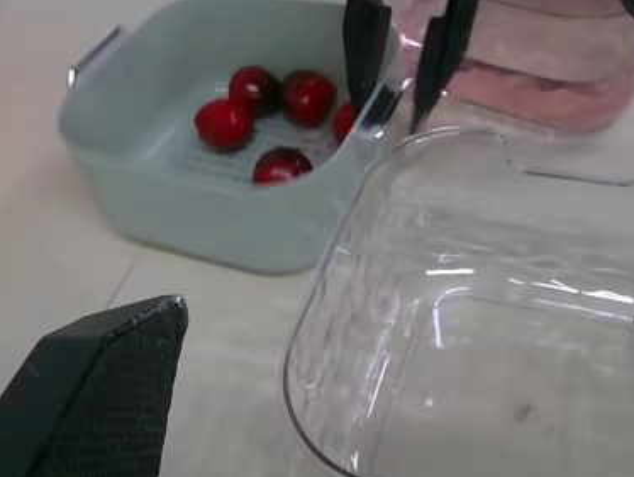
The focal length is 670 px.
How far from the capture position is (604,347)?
271mm

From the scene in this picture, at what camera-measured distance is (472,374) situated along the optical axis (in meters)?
0.272

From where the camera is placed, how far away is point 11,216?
0.376 metres

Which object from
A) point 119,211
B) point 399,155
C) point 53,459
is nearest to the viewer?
point 53,459

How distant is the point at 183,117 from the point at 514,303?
229mm

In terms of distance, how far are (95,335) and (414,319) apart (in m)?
0.228

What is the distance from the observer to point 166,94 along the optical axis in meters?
0.402

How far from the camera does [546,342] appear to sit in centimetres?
27.7

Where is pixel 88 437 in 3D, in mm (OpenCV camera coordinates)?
(-23, 20, 67)

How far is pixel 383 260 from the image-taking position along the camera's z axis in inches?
11.16

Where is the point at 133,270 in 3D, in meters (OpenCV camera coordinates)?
(-0.090, 0.016, 0.337)

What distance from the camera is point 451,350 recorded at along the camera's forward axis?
0.280 meters

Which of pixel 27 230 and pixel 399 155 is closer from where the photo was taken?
pixel 399 155

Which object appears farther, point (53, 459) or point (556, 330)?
point (556, 330)

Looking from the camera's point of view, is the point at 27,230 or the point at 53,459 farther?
the point at 27,230

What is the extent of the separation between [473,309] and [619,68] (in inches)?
5.86

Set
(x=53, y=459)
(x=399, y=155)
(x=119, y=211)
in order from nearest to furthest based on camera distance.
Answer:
(x=53, y=459) → (x=399, y=155) → (x=119, y=211)

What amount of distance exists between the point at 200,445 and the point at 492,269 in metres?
0.148

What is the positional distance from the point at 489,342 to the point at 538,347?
0.020 meters

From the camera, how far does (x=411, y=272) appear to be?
29.7cm

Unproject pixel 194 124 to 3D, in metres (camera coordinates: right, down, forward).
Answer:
(-0.072, -0.067, 0.406)

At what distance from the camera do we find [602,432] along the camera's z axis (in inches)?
9.74

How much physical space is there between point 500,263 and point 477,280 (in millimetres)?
14
